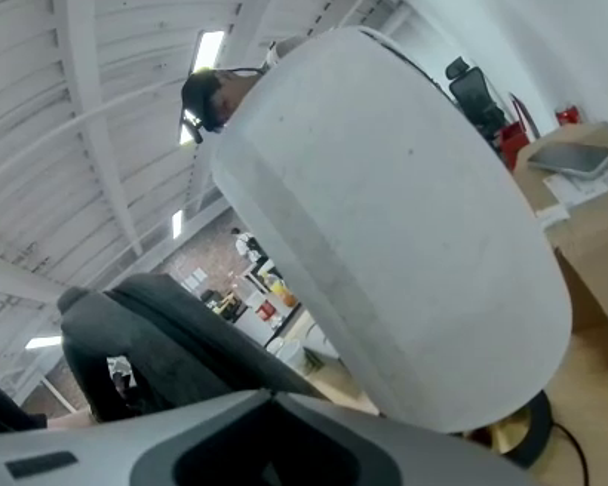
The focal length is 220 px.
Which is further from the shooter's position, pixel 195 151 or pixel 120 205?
pixel 195 151

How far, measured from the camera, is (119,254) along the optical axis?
349.0cm

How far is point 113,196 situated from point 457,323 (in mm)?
3321

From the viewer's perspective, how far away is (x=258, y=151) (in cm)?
7.8

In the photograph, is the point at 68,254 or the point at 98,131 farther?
the point at 68,254

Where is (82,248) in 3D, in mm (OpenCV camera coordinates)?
(-3503, -42, 2556)

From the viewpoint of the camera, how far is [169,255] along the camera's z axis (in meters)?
4.354

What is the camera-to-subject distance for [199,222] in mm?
4801

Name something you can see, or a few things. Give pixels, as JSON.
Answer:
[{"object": "bag", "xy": [169, 343]}]

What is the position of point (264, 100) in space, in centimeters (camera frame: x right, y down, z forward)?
(-1.2, -5.1, 7.2)

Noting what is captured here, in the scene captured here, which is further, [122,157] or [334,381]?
[122,157]

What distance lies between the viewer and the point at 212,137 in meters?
3.296

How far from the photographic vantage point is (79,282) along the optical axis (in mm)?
2924

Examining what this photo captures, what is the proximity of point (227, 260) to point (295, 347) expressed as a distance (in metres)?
4.883

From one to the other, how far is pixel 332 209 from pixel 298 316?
40.57 inches

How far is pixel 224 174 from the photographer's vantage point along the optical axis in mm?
92

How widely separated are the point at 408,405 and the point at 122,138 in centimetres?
319.0

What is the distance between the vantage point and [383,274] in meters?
0.076
